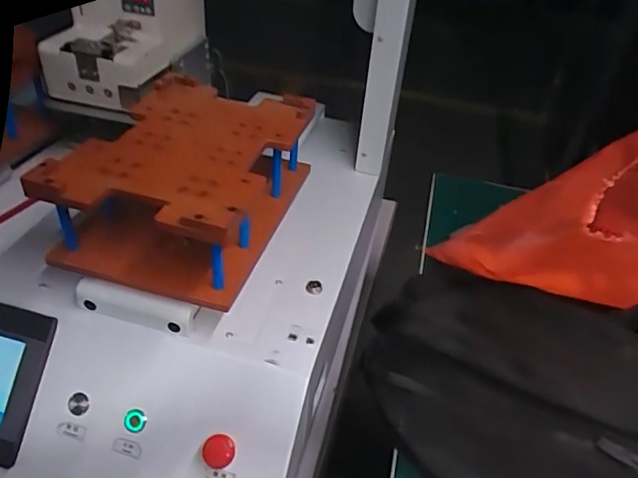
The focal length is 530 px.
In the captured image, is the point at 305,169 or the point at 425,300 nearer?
the point at 425,300

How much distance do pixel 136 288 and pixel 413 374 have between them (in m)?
0.27

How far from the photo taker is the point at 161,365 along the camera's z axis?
515 mm

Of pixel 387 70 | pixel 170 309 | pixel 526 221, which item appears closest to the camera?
pixel 526 221

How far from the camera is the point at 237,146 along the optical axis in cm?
55.0

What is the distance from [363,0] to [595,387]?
51.3cm

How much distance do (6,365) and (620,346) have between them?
57.1 cm

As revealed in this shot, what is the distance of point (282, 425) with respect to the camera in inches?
19.20

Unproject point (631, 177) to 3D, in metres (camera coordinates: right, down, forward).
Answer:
(0.308, -0.061, 0.529)

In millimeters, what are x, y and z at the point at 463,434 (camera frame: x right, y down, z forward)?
(114, 154, 421)

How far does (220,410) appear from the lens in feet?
1.64

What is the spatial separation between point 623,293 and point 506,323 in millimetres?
135

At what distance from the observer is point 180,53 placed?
69.3cm

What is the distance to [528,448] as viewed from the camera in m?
0.41

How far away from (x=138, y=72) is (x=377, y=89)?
348 mm

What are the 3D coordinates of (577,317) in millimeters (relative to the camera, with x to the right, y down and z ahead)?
(228, 70, 472)

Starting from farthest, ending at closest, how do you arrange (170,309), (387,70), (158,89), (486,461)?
(387,70) → (158,89) → (170,309) → (486,461)

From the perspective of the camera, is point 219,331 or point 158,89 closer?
point 219,331

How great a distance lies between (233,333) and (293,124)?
0.761 feet

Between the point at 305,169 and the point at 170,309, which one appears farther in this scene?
the point at 305,169

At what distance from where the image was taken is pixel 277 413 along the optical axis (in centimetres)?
49.0

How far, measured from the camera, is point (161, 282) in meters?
0.51

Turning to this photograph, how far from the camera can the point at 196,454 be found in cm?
49.3
